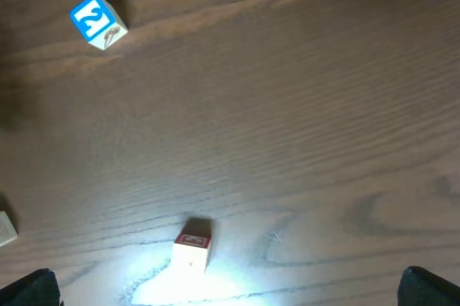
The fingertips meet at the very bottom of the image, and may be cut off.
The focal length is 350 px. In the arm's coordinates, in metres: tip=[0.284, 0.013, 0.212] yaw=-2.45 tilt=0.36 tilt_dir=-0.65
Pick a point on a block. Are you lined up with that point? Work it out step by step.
Block: pixel (94, 16)
Going straight down, the gripper lands at: (245, 186)
Error right in the image: about -0.124 m
Error up in the image: about 0.142 m
Image right, in the arm's axes = (cos(yaw), sin(yaw)) = (cos(-2.45), sin(-2.45)) = (-0.770, -0.638)
Image up, in the arm's axes = (-sin(yaw), cos(yaw)) = (0.638, -0.770)
Move = error right * image right + error up * image up = -0.124 * (-0.770, -0.638) + 0.142 * (0.638, -0.770) = (0.186, -0.030) m
Goal = tip + move = (0.284, 0.013) + (0.186, -0.030) = (0.470, -0.017) m
Distance to move = sqrt(0.186^2 + (-0.030)^2) = 0.188 m
Lined up (within 0.02 m)? 0.188 >= 0.02, so no
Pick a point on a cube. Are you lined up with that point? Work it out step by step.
Cube: pixel (191, 245)
Going straight down, the gripper lands at: (245, 186)
Error right in the image: about -0.045 m
Error up in the image: about -0.048 m
Image right, in the arm's axes = (cos(yaw), sin(yaw)) = (cos(-2.45), sin(-2.45)) = (-0.770, -0.638)
Image up, in the arm's axes = (-sin(yaw), cos(yaw)) = (0.638, -0.770)
Move = error right * image right + error up * image up = -0.045 * (-0.770, -0.638) + (-0.048) * (0.638, -0.770) = (0.004, 0.066) m
Goal = tip + move = (0.284, 0.013) + (0.004, 0.066) = (0.288, 0.079) m
Distance to move = sqrt(0.004^2 + 0.066^2) = 0.066 m
Lined up (within 0.02 m)? 0.066 >= 0.02, so no
